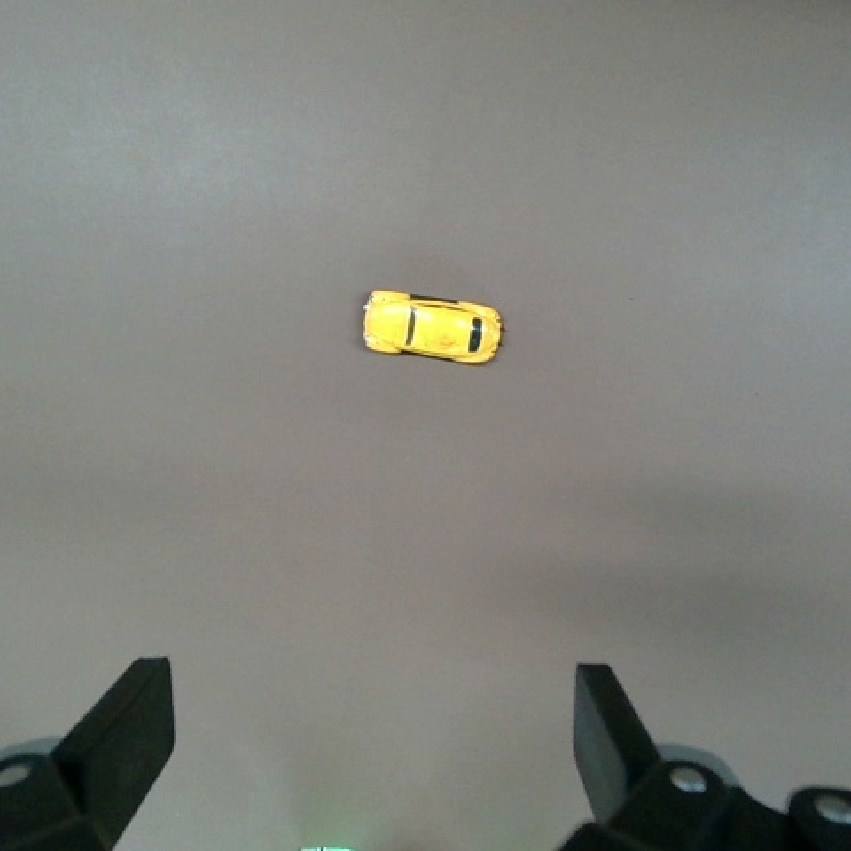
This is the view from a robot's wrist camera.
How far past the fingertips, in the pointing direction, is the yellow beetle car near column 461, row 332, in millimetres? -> 365 mm along the approach axis.
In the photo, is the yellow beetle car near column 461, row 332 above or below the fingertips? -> In the photo, the yellow beetle car near column 461, row 332 is above the fingertips.
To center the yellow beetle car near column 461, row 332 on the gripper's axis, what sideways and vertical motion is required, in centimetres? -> Shift 4.2 cm right and 9.0 cm up.
